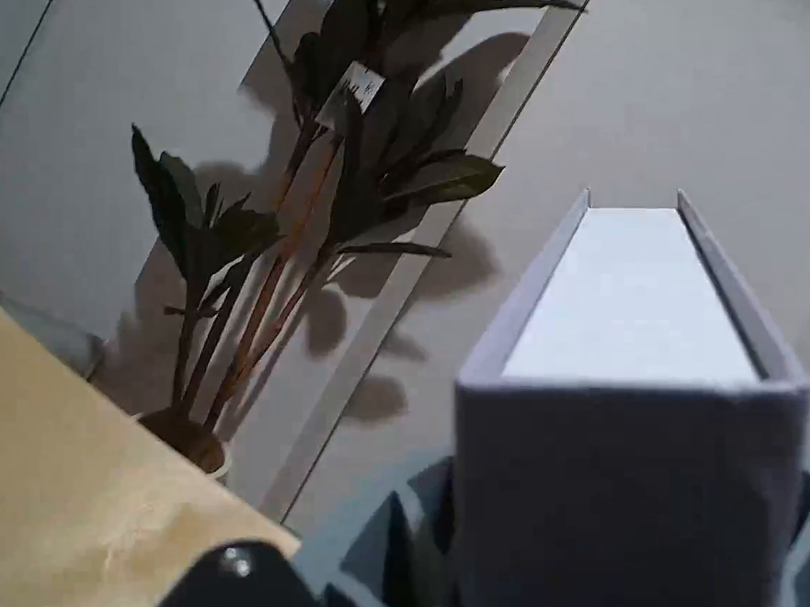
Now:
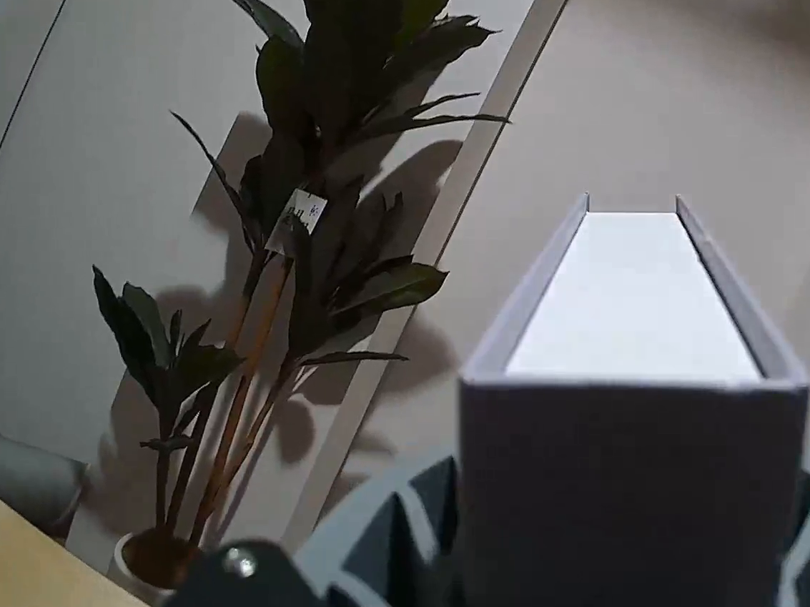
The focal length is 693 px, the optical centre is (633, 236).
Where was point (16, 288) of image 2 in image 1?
[49, 156]
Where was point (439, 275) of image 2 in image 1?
[494, 170]
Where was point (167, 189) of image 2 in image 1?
[215, 65]
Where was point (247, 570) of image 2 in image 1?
on the gripper
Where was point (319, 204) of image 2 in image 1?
[376, 81]
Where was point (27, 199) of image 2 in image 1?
[69, 66]
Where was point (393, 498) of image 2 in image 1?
on the gripper
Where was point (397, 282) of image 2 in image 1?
[449, 174]
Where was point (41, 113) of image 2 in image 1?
out of view
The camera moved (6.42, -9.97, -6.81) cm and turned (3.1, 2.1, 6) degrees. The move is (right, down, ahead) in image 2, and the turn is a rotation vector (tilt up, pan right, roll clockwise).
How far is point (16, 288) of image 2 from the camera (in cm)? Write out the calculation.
In image 1: (49, 156)
Lens distortion: too large to triangulate
Estimated depth ≈ 163.5 cm
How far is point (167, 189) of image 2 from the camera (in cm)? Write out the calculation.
In image 1: (215, 65)
Lens distortion: too large to triangulate
Estimated depth ≈ 162.6 cm
